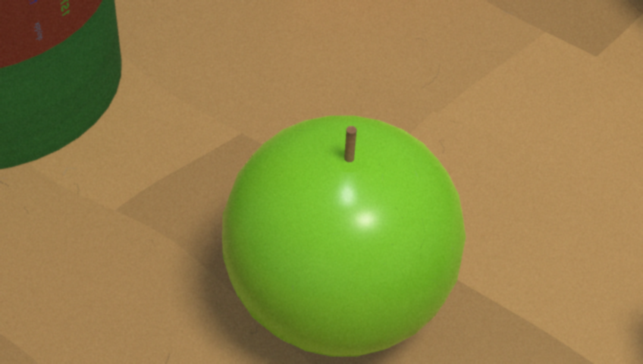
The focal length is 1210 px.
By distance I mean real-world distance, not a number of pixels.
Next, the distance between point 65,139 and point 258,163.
9.4 centimeters
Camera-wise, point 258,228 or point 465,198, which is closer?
point 258,228
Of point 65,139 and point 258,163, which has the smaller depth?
point 258,163
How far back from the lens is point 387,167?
29.4 centimeters
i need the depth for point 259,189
29.6 centimeters
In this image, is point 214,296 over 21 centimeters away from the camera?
yes
